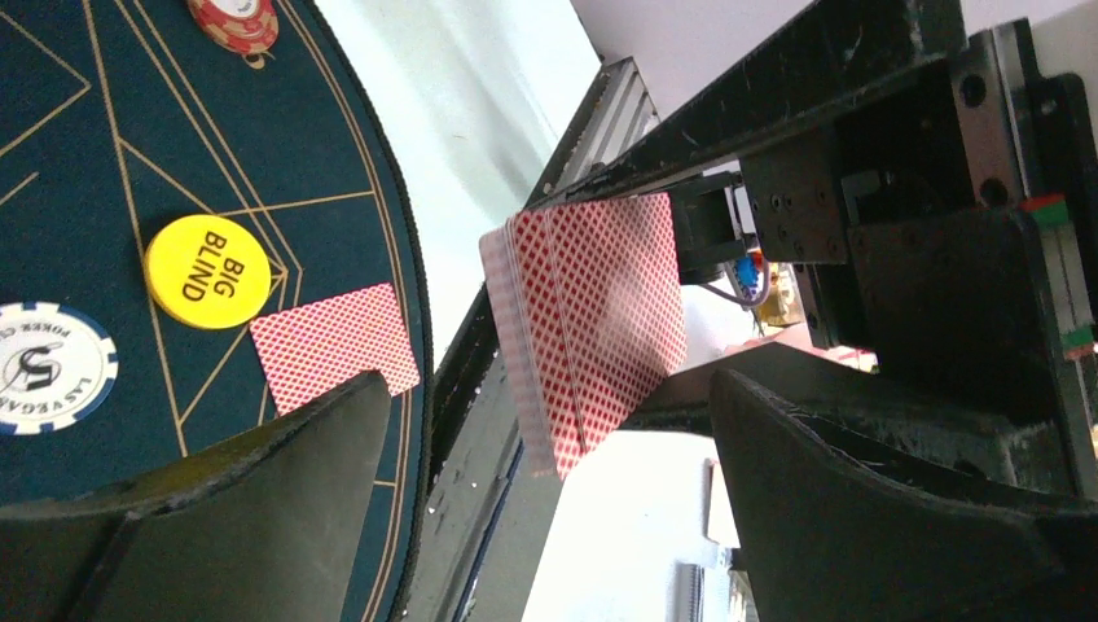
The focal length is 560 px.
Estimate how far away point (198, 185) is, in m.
0.247
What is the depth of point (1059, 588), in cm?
5.0
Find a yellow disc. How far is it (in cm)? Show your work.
Pixel: (207, 268)
Edge pixels: (207, 215), (207, 328)
Size in pixels = 328 - 215 = 113 px
Actual size: about 5.0 cm
Depth = focal length * actual size / size in pixels = 560 * 5.0 / 113 = 24.8 cm
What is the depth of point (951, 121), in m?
0.125
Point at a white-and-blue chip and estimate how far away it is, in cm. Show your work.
Pixel: (58, 355)
Edge pixels: (58, 305), (58, 429)
Size in pixels = 429 - 305 = 124 px
Actual size: about 3.9 cm
Depth = focal length * actual size / size in pixels = 560 * 3.9 / 124 = 17.6 cm
